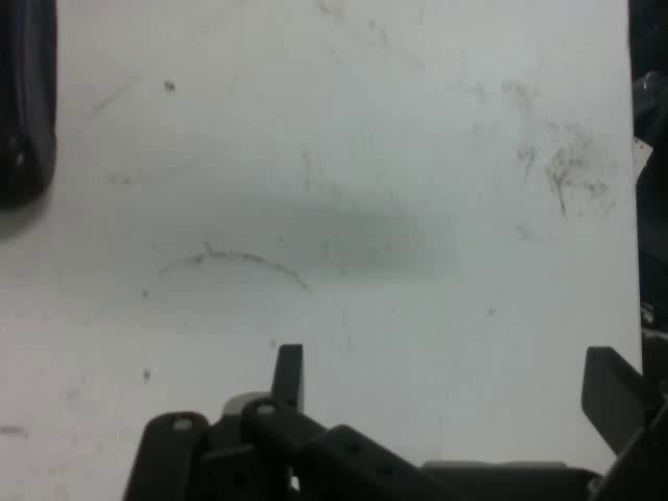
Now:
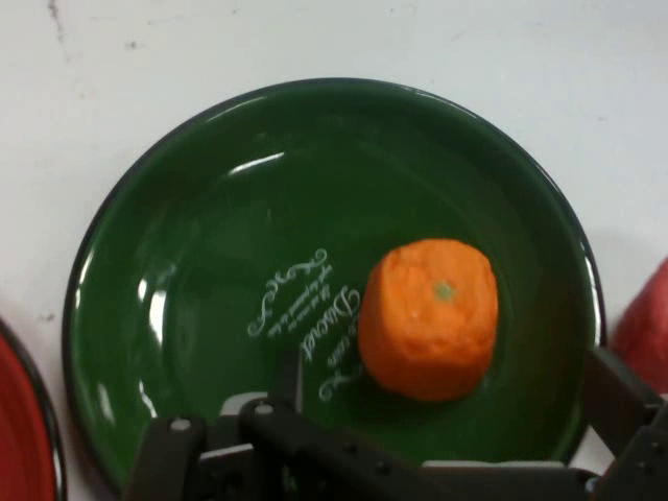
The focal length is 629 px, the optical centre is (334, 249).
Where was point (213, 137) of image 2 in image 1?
out of view
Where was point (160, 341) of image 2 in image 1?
out of view
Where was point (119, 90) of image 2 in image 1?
out of view
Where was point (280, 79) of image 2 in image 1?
out of view
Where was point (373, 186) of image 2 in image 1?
out of view
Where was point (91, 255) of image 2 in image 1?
out of view
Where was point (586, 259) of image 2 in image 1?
out of view
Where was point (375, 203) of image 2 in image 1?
out of view
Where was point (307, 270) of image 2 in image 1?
out of view
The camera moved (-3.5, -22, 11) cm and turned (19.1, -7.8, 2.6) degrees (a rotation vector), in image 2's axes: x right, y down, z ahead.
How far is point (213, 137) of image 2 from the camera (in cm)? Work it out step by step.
In image 1: out of view, so can't triangulate
Estimated depth ≈ 29.8 cm
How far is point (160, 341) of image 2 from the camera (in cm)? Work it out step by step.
In image 1: out of view, so can't triangulate
Estimated depth ≈ 27.8 cm
